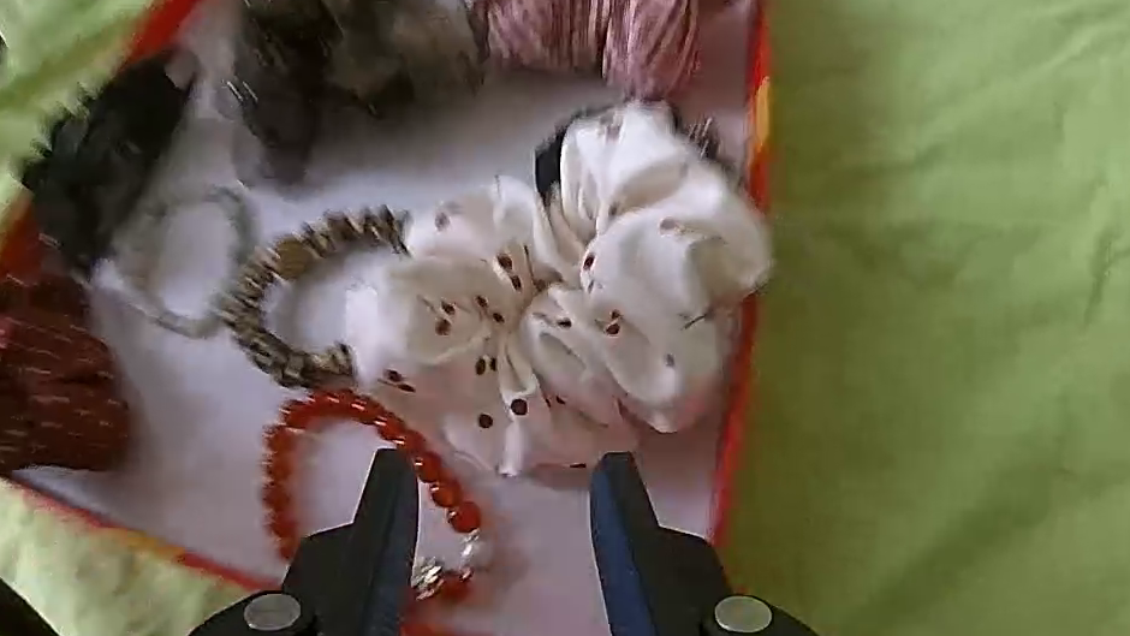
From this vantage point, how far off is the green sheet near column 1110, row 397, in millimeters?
142 millimetres
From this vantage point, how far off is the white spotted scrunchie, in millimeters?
161 millimetres
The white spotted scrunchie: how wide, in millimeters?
91 millimetres
